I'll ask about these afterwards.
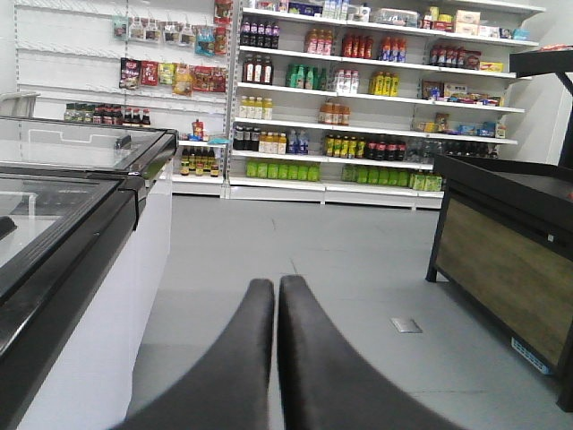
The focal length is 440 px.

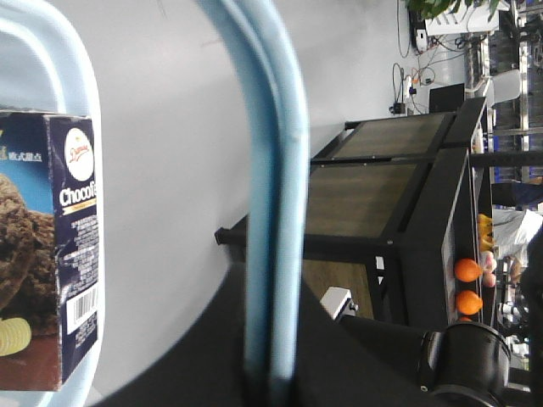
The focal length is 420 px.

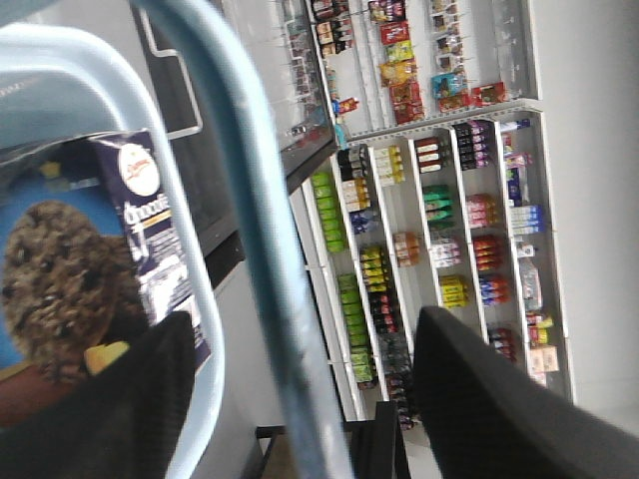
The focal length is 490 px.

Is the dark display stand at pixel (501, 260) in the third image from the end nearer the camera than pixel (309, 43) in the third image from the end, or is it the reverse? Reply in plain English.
Looking at the dark display stand at pixel (501, 260) in the third image from the end and pixel (309, 43) in the third image from the end, the camera sits closer to the dark display stand at pixel (501, 260) in the third image from the end.
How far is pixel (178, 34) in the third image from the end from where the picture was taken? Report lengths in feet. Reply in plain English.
The camera sees pixel (178, 34) in the third image from the end at a depth of 13ft.
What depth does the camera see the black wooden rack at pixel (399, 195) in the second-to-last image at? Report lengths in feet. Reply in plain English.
The distance from the camera to the black wooden rack at pixel (399, 195) in the second-to-last image is 5ft.
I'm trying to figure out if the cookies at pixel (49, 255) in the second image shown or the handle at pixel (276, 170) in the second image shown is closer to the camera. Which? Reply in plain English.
Measured from the camera, the closer of the cookies at pixel (49, 255) in the second image shown and the handle at pixel (276, 170) in the second image shown is the handle.
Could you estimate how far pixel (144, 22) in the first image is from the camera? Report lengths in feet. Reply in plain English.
The scene depth at pixel (144, 22) in the first image is 13ft.
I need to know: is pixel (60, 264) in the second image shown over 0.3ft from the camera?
Yes
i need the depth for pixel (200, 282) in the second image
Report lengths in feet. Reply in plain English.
From the look of it, pixel (200, 282) in the second image is 5ft from the camera.
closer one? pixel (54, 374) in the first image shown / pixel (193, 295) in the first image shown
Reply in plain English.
The nearer to the camera, of pixel (54, 374) in the first image shown and pixel (193, 295) in the first image shown, is pixel (54, 374) in the first image shown.
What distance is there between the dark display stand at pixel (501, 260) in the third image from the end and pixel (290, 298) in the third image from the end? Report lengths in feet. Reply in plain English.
A straight line from the dark display stand at pixel (501, 260) in the third image from the end to pixel (290, 298) in the third image from the end would be 7ft long.
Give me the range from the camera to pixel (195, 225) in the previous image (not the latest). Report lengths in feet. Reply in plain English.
Pixel (195, 225) in the previous image (not the latest) is at a depth of 5ft.
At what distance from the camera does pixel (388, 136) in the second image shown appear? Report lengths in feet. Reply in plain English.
Pixel (388, 136) in the second image shown appears at a camera distance of 7ft.
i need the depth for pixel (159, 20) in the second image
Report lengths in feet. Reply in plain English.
Relative to the camera, pixel (159, 20) in the second image sits at a depth of 4ft.
